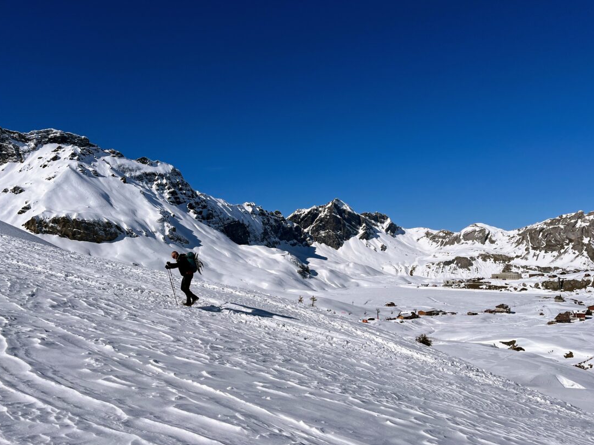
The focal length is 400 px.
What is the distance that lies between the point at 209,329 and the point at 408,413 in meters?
5.89

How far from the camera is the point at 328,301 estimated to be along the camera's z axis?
170 feet

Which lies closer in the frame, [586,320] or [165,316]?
[165,316]

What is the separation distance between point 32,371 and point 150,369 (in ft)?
5.10

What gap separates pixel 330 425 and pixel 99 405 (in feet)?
8.96

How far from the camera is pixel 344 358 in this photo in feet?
35.7

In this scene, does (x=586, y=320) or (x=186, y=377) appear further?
(x=586, y=320)

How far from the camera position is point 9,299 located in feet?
31.1

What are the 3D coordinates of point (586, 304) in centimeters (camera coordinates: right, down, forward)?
(4370, 1243, 5962)

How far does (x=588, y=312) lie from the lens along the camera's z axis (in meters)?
42.7

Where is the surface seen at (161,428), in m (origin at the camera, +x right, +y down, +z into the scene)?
(-1.35, 2.05, 4.09)

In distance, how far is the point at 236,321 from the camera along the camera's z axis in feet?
42.4

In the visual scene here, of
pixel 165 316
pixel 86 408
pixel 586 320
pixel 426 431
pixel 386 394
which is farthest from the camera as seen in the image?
pixel 586 320

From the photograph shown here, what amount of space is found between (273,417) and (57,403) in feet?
7.88

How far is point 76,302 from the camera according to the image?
1065cm

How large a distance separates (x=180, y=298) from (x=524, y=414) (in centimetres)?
1137

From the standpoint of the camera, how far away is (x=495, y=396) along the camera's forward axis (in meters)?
10.4

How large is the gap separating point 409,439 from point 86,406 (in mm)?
3933

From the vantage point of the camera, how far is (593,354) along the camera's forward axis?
2202 cm

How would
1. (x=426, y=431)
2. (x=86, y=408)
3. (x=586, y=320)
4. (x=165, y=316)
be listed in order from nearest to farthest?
1. (x=86, y=408)
2. (x=426, y=431)
3. (x=165, y=316)
4. (x=586, y=320)

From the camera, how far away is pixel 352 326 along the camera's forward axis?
16.6 meters

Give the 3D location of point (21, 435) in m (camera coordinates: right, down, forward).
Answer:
(-2.31, 1.79, 3.49)

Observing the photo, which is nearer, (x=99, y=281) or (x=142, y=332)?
(x=142, y=332)
